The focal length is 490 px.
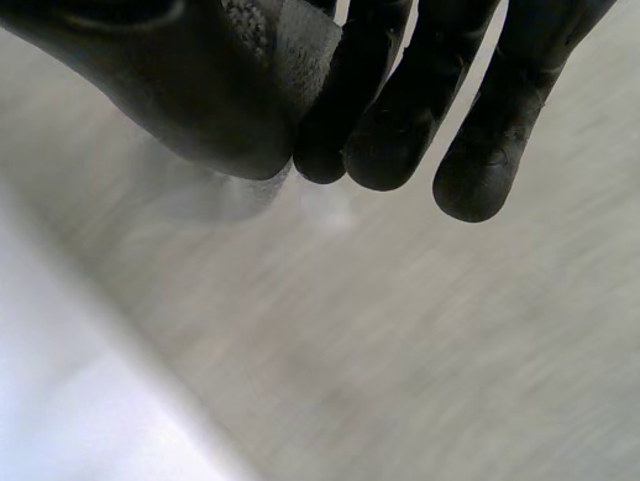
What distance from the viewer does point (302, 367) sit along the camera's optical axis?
2.021ft

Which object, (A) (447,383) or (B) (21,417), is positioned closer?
(B) (21,417)

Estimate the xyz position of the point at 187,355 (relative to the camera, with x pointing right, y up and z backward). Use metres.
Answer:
(-0.175, -0.151, -0.645)

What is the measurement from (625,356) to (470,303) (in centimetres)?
17.6

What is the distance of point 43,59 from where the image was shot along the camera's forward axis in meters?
0.671

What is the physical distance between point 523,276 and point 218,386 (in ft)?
1.320

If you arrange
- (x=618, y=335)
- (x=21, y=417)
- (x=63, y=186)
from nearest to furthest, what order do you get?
(x=21, y=417), (x=618, y=335), (x=63, y=186)

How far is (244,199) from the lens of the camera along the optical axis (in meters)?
0.621

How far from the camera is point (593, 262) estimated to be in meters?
0.545

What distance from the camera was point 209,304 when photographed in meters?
0.636

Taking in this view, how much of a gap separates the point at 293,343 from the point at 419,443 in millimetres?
192

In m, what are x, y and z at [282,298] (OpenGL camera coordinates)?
(-0.047, -0.073, -0.617)

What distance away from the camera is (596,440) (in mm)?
552

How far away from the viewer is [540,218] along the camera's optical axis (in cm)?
55.4

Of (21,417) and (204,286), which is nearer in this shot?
(21,417)

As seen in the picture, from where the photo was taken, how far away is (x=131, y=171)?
2.135 feet

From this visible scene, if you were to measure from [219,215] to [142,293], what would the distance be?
0.497 ft

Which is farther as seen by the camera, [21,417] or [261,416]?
[261,416]

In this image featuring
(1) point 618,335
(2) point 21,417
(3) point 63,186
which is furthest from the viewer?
(3) point 63,186

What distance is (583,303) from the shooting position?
54.9 centimetres

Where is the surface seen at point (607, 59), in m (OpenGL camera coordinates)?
(0.320, 0.201, -0.532)

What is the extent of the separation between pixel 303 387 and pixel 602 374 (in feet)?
1.133

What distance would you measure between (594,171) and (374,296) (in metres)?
0.286
